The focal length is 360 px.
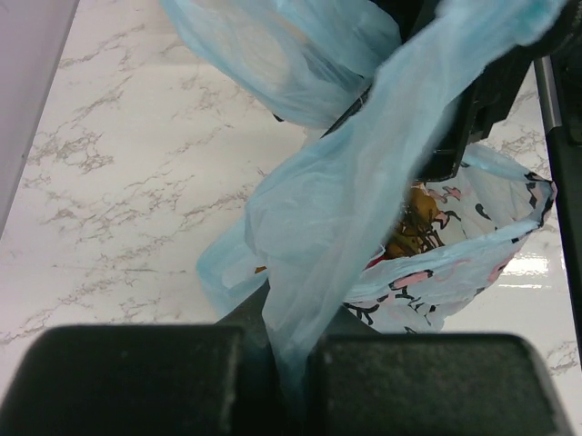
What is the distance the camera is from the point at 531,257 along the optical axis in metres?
0.39

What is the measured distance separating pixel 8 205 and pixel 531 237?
67.9cm

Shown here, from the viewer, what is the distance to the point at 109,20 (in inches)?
22.83

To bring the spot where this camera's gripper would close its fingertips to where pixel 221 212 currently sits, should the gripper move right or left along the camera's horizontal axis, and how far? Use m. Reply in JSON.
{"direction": "left", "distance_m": 0.093}

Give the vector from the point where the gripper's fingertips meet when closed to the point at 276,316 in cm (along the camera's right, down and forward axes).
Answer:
(-0.3, 0.5, -6.3)

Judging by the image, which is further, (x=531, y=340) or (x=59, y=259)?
(x=59, y=259)

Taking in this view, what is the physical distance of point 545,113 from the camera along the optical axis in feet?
1.47

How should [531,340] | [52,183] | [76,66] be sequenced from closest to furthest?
[531,340]
[52,183]
[76,66]

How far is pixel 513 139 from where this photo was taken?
0.44 m

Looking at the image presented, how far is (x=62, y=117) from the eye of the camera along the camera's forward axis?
529 millimetres

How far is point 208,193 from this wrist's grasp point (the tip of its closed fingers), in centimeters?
33.6

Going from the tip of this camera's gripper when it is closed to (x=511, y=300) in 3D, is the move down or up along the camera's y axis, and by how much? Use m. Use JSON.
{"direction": "down", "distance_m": 0.069}

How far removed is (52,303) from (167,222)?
17.4cm

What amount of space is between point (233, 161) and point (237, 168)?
0.042 feet

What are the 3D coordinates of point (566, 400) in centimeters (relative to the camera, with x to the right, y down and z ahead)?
(26.7, 17.9, 34.9)

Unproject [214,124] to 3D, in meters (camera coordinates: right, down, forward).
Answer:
(-0.114, -0.131, 0.493)

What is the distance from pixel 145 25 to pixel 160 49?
0.199ft

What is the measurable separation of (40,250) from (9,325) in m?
0.10

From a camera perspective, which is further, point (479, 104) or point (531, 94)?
point (531, 94)

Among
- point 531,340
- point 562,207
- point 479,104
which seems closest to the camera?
point 479,104

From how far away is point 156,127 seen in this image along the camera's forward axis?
0.50m

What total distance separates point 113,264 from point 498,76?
0.46 meters

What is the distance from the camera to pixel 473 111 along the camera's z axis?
5.16 inches

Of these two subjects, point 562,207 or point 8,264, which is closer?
point 562,207

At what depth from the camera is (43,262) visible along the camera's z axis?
0.46 meters

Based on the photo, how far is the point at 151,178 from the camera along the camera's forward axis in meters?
0.48

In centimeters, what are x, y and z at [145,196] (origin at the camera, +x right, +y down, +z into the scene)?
(-20.1, -3.0, 47.1)
